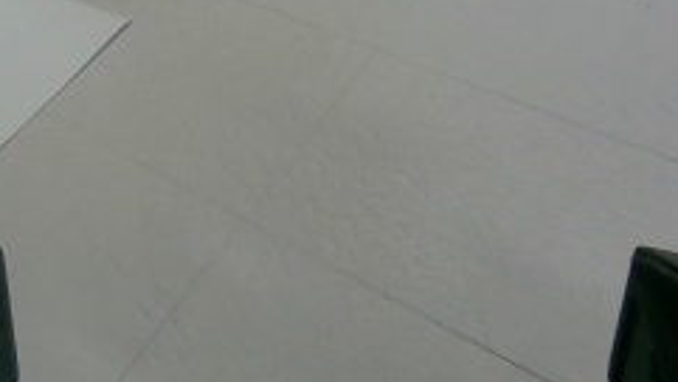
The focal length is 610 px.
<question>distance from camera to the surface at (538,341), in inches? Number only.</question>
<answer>7.3</answer>
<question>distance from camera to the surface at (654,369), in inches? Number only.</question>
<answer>3.2</answer>
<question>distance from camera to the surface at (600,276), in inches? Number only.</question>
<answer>7.8</answer>
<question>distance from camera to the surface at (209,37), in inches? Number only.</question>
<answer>10.0</answer>
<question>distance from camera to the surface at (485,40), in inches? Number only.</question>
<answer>10.0</answer>
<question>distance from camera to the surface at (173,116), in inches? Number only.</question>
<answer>9.1</answer>
